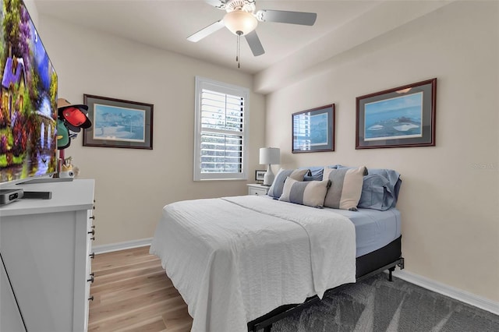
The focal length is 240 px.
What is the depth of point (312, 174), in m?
2.807
